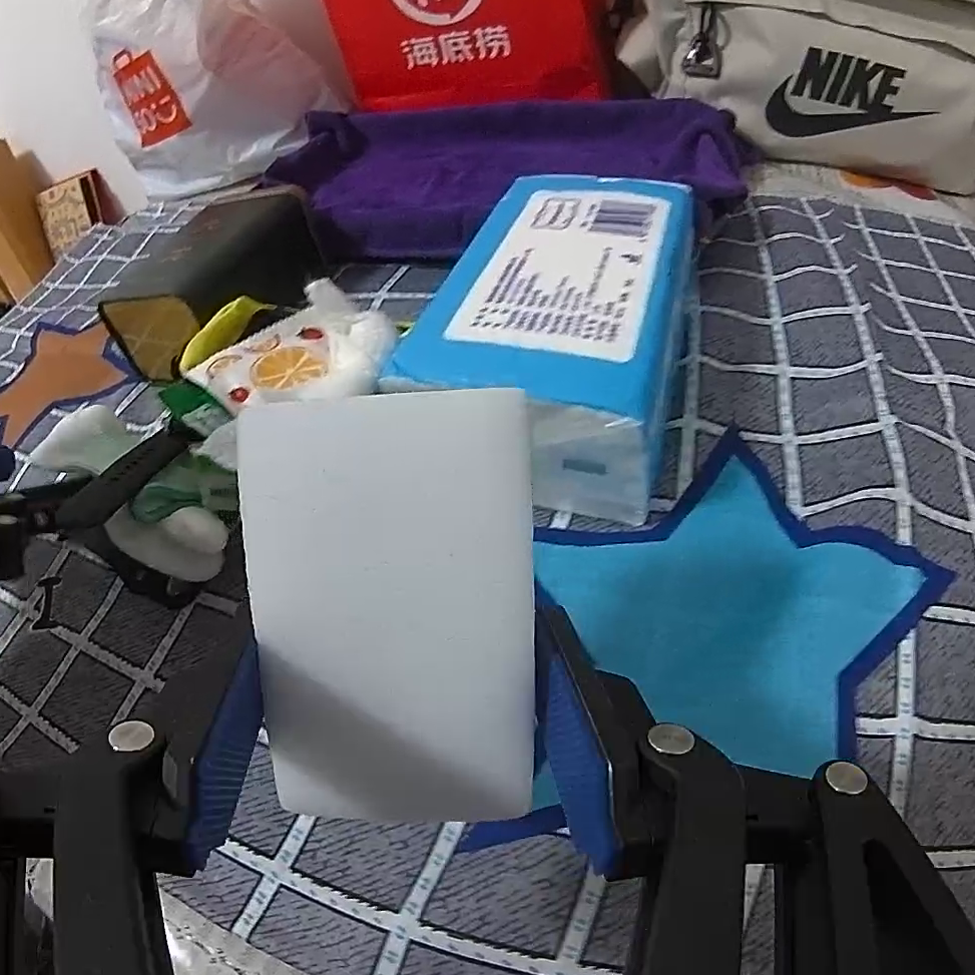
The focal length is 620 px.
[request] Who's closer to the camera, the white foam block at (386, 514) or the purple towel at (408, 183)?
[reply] white foam block
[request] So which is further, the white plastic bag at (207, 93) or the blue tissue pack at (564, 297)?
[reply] white plastic bag
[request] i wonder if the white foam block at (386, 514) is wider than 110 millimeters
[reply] Nope.
